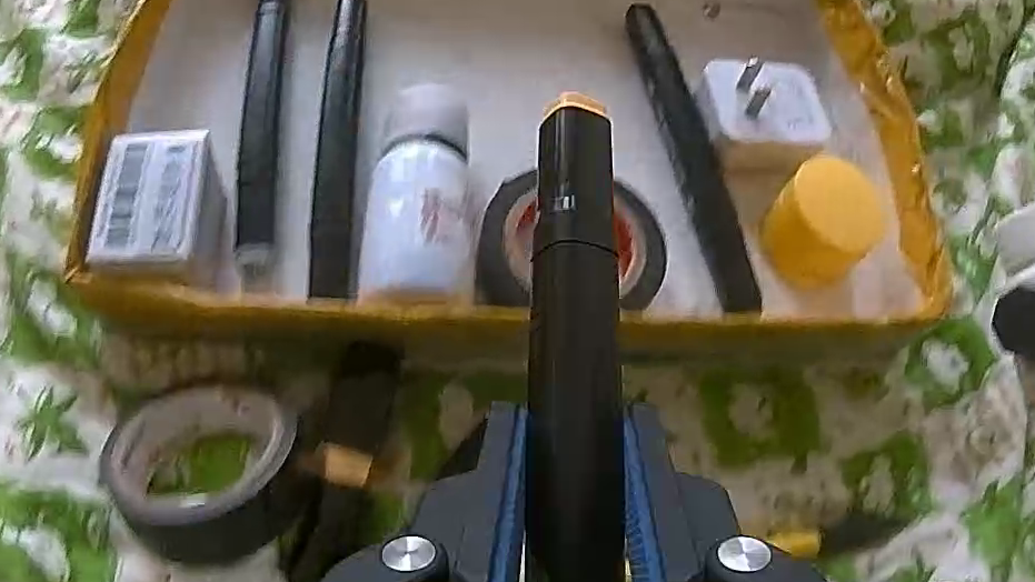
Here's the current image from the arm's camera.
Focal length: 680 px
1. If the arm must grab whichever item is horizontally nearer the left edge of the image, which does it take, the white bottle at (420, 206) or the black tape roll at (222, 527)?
The black tape roll.
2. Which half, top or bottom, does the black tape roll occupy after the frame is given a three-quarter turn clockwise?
Bottom.
